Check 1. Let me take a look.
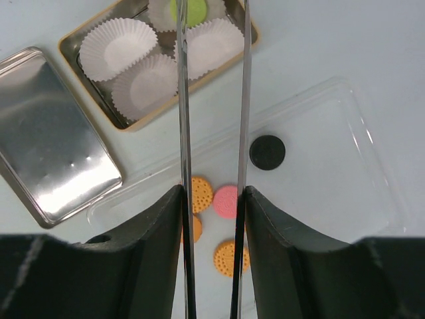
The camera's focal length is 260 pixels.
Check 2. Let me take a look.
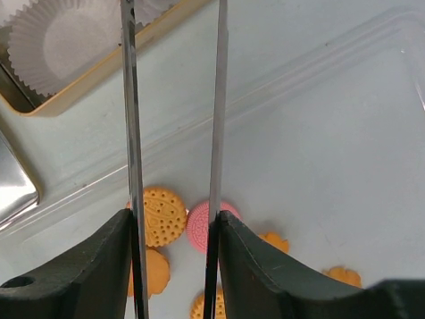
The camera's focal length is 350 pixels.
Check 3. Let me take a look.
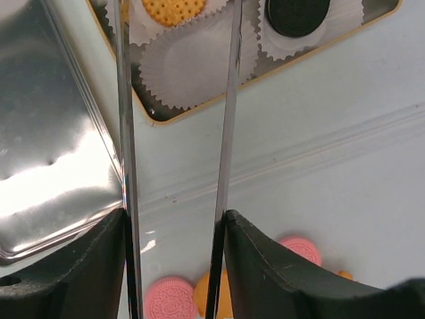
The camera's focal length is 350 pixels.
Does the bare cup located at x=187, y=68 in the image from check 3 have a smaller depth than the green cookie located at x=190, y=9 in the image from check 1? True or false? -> True
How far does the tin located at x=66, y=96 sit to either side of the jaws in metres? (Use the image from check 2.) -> left: 0.072
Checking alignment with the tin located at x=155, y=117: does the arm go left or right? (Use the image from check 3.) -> left
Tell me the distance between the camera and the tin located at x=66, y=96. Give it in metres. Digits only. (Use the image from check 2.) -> 0.231
